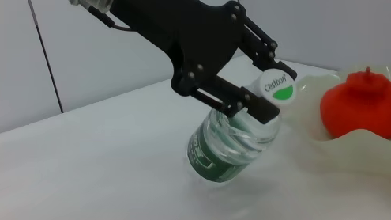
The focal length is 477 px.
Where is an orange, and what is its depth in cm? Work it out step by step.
Position in the image: (362, 104)
Endpoints: (361, 129), (362, 71)
Apparent span = √((362 - 361)² + (129 - 71)²) = 58 px
Physical span ≈ 6.3 cm
Depth = focal length · physical span / apparent span = 477 · 6.3 / 58 = 51.8 cm
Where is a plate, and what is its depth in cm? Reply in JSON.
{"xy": [370, 145], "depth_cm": 47.4}
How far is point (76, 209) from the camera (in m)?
0.52
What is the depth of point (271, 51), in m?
0.40
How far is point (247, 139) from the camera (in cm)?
40.8
